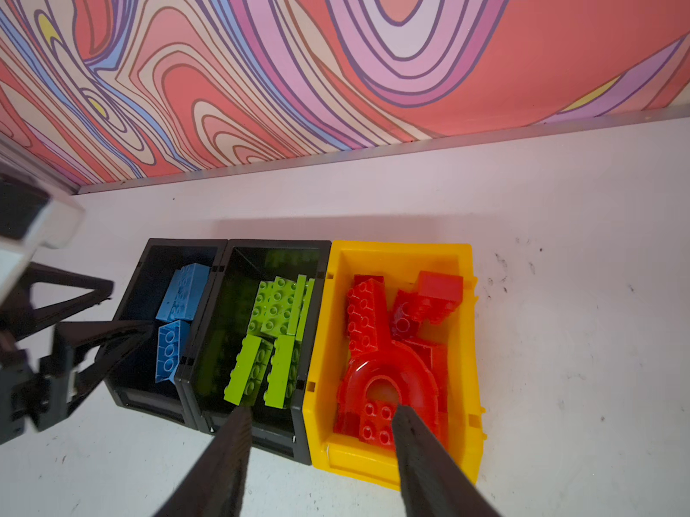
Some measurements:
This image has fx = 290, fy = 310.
At what distance from the camera does the red arch @ <387, 372> appear?
[A] 15 inches [B] 10 inches
[B]

Check: the yellow bin @ <395, 248> nearer than 4.7 inches to camera?
[A] Yes [B] No
[B]

How far into the scene is the spot at pixel <366, 146>, counting from the camera?
[A] 18 inches [B] 31 inches
[A]

From the camera, how far is the spot at pixel <585, 152>?
[A] 14 inches [B] 8 inches
[A]

Please compare the spot at pixel <365, 360> and the spot at pixel <41, 198> and say which is nearer to the camera.
[A] the spot at pixel <365, 360> [B] the spot at pixel <41, 198>
[B]

